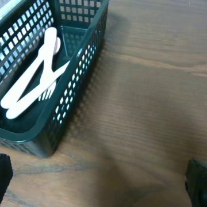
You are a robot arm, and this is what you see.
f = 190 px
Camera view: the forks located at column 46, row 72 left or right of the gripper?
Left
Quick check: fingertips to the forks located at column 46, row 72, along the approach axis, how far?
21.2 centimetres
